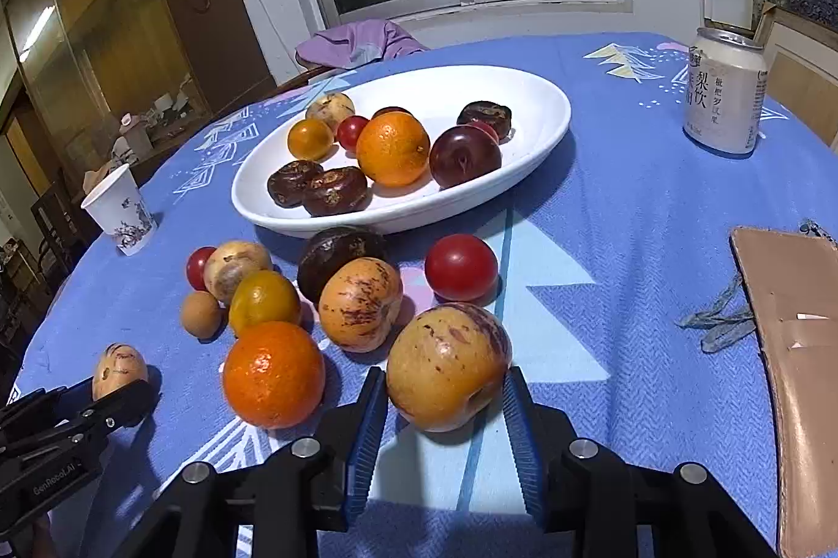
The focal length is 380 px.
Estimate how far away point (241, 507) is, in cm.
6.2
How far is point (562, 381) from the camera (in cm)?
13.7
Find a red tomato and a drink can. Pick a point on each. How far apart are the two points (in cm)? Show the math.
Red tomato: pixel (461, 267), depth ≈ 15.8 cm
Drink can: pixel (726, 101), depth ≈ 18.6 cm
Gap across the image ≈ 22.4 cm
Depth gap = 18.6 - 15.8 = 2.8 cm
Distance = sqrt(gap across the image^2 + depth gap^2) = sqrt(22.4^2 + 2.8^2) = 22.6 cm
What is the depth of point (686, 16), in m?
0.886
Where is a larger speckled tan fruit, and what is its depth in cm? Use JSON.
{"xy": [448, 367], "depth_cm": 11.3}
